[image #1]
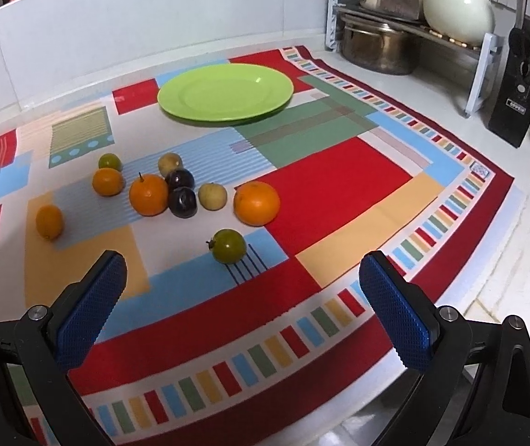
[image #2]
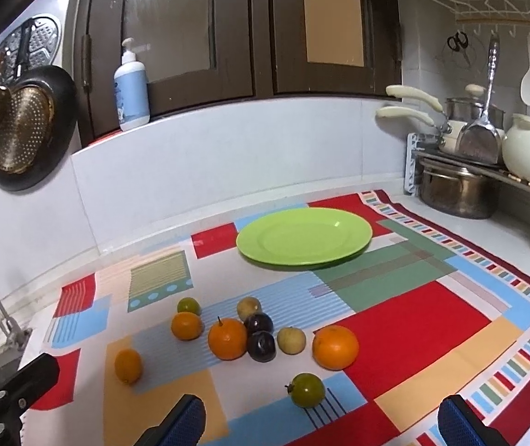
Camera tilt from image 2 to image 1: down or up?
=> down
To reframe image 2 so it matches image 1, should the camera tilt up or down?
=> down
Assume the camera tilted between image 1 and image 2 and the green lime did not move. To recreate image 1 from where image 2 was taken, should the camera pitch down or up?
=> down
